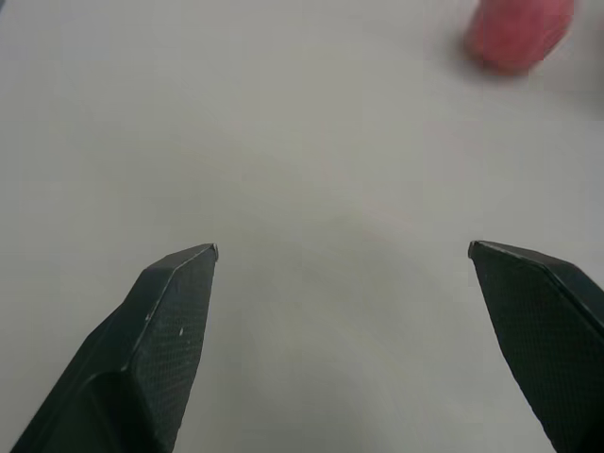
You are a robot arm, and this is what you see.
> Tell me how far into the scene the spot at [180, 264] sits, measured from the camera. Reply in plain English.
In camera coordinates, the spot at [180, 264] has a depth of 3.0 inches.
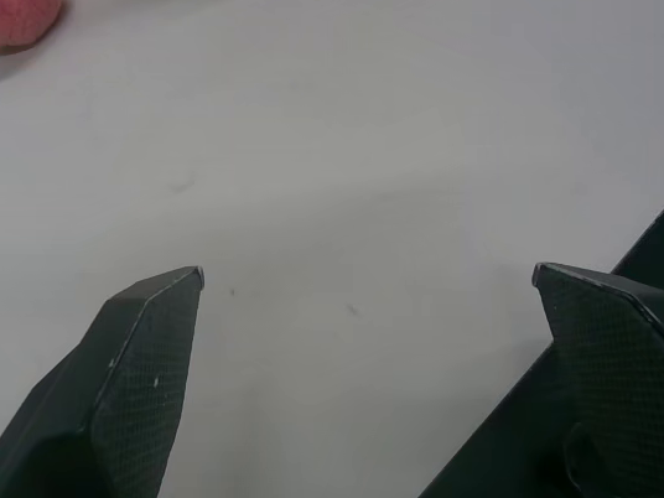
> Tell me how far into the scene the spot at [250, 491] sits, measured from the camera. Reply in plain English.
In camera coordinates, the spot at [250, 491] has a depth of 3.8 inches.
